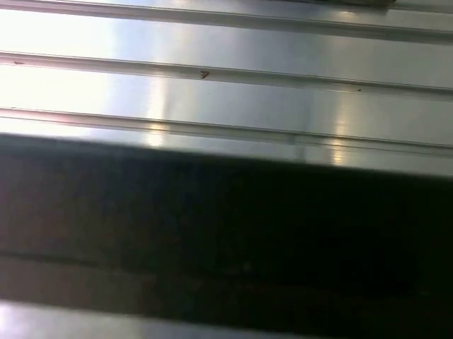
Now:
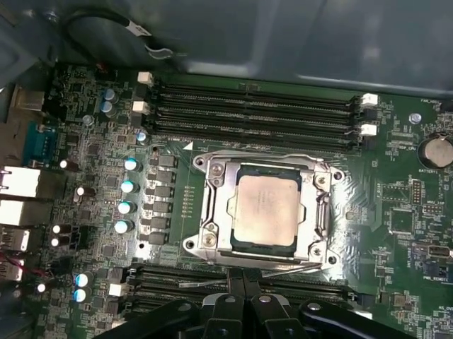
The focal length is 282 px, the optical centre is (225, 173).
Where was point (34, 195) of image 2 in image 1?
out of view
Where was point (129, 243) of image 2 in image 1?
out of view
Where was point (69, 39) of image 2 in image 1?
out of view
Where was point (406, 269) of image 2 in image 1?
out of view
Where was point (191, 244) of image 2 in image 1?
out of view
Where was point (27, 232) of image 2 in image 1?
out of view
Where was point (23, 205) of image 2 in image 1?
out of view
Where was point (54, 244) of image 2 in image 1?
out of view
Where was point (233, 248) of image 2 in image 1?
out of view
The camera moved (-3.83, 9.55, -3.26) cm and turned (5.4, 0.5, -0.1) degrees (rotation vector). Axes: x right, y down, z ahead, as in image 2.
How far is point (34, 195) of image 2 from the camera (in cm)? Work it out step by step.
Same point in image 1: out of view, so can't triangulate
Estimated depth ≈ 16.5 cm
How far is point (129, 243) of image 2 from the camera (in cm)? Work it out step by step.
Same point in image 1: out of view, so can't triangulate
Estimated depth ≈ 18.9 cm
